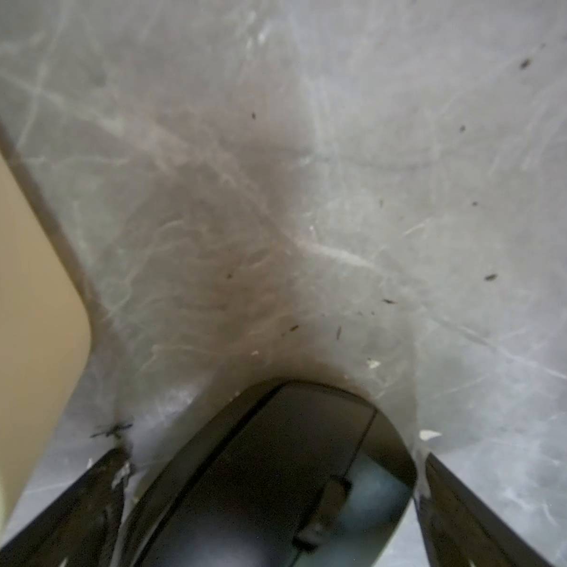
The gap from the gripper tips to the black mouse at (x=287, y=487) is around 2.4 cm.
